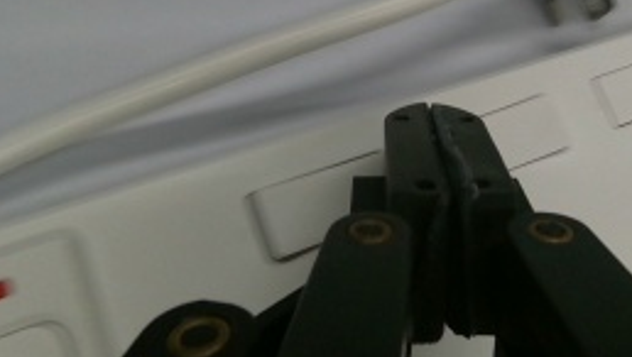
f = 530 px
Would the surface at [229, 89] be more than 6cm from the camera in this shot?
yes

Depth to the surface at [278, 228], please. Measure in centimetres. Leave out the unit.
10.4

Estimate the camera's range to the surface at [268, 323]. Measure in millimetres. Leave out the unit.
68

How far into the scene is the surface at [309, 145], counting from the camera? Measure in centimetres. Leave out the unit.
10.9

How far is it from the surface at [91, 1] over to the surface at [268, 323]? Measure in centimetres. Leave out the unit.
10.4

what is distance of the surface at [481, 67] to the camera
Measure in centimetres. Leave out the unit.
14.8

